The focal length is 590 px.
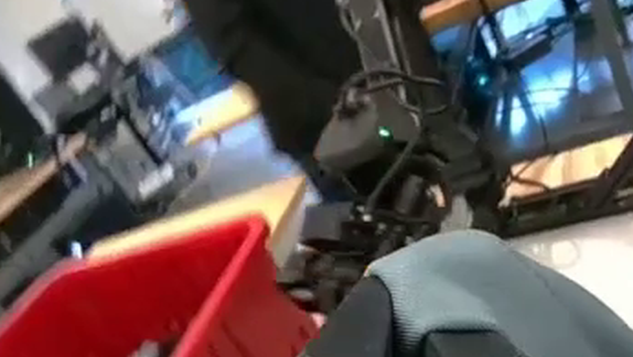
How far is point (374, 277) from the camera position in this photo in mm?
105

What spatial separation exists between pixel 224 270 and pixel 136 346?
26.0cm

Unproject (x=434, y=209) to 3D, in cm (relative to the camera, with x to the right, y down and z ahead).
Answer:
(11.0, 2.9, 54.9)

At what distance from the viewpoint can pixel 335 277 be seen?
20.41 inches

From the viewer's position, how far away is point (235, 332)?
2.111 ft

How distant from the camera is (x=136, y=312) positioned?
0.91 m

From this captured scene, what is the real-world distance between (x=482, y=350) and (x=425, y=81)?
623 mm

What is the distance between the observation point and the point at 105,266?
0.88 metres

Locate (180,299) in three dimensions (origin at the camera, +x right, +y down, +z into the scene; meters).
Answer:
(-0.198, 0.176, 0.863)

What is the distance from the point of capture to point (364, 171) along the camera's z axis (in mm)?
537

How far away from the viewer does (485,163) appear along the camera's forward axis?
0.73 metres

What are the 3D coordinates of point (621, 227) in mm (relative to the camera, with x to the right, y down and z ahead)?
(379, 61, 718)

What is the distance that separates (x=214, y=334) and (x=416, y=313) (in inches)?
21.95

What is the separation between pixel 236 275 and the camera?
2.175 ft

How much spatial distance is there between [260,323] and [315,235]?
23.1cm

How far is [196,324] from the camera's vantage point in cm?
60.6

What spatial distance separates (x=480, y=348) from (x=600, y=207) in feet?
2.43
